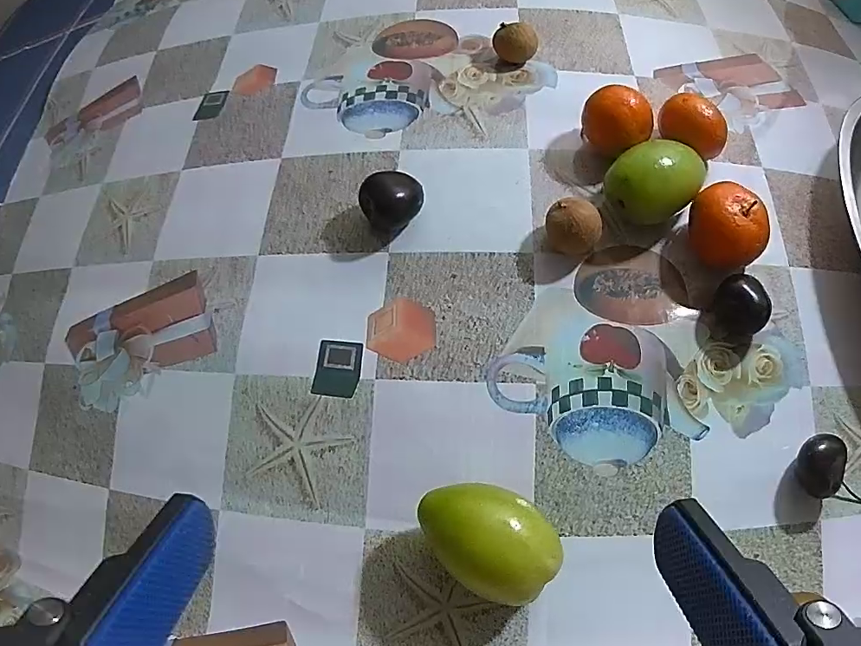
Jaw opening for the green oval fruit near (x=485, y=532), in centimetres?
Answer:
approximately 3.6 centimetres
Let me know the depth of the green oval fruit near (x=485, y=532). Give it in centimetres.
Answer:
approximately 16.7 centimetres
